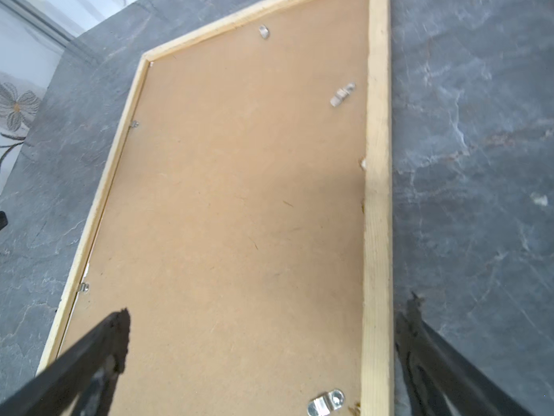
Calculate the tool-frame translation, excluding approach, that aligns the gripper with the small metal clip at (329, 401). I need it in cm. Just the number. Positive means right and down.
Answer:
4.1, 9.0
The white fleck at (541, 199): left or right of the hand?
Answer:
right
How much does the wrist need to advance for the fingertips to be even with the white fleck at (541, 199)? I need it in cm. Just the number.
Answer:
6.1
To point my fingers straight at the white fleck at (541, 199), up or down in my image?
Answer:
up
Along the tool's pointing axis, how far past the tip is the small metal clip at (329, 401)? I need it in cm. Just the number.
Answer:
2.1
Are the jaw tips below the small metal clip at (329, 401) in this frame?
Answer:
no
